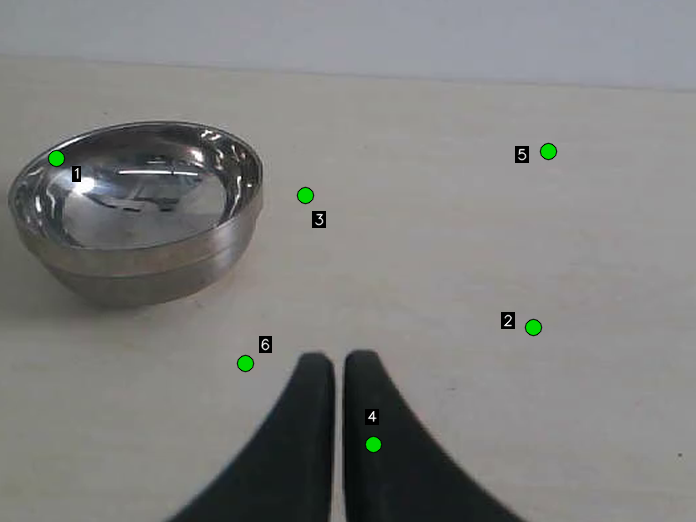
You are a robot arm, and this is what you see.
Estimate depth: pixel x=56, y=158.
About 38.0 centimeters
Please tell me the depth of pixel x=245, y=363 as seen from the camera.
About 34.2 centimeters
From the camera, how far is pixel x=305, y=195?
About 47.1 centimeters
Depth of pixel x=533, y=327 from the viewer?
About 37.1 centimeters
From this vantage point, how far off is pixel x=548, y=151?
About 53.6 centimeters
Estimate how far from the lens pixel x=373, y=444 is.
About 8.6 centimeters
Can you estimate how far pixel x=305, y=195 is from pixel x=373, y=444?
About 39.3 centimeters
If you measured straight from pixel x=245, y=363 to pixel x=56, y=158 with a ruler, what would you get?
About 16.7 centimeters
